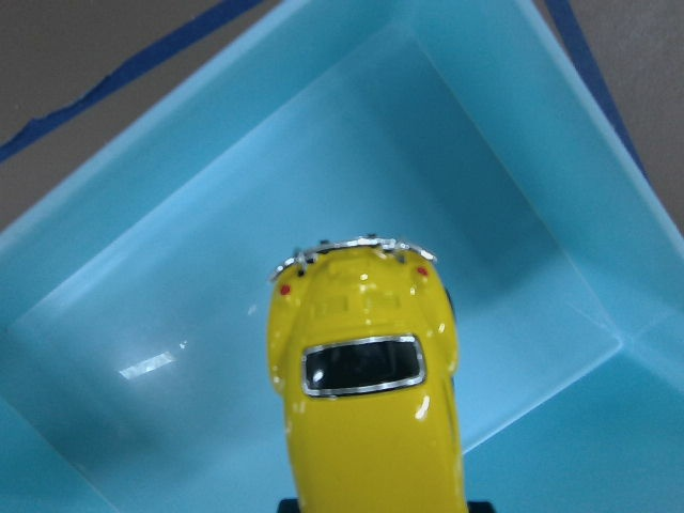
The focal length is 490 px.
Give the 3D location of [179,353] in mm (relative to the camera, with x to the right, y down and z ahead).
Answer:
(-90, 54, 271)

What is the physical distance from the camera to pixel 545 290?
0.264 meters

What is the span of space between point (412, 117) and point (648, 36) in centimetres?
12.3

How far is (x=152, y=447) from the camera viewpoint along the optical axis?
285mm

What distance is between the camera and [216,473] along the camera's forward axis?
0.288 metres

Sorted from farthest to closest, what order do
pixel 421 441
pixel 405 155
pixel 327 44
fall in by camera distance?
pixel 405 155
pixel 327 44
pixel 421 441

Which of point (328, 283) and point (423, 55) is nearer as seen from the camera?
point (328, 283)

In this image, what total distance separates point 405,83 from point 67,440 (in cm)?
27.2

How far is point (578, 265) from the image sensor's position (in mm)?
260

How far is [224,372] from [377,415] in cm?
18.8

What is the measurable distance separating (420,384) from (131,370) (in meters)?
0.218

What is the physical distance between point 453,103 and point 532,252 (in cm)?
8.8

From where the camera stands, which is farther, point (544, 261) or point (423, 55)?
point (544, 261)

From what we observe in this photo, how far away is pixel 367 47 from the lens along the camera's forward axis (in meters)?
0.239

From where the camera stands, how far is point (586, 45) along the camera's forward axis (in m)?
0.240

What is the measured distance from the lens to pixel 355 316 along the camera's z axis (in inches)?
4.26

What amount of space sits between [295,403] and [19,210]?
22.4 centimetres

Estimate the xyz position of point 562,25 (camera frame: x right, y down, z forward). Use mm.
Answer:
(106, -111, 237)

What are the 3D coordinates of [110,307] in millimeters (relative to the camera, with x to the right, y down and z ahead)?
(-125, 28, 266)

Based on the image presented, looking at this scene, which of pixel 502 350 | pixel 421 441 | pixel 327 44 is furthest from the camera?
pixel 502 350

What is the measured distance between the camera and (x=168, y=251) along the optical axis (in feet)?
0.850

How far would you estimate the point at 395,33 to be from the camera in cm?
23.7
